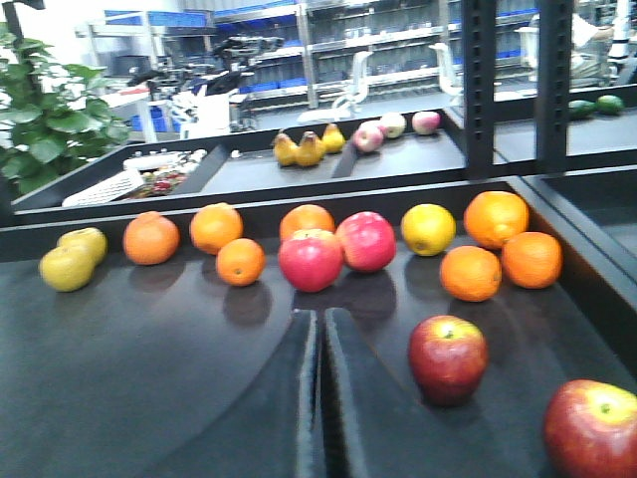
Q1. Which is farther away in this picture, the black display tray near column 122, row 356 or the lemon near column 428, row 226?
A1. The lemon.

Q2. Determine the physical width of the lemon near column 428, row 226. No need to be exact. Don't use digits.
A2. Three inches.

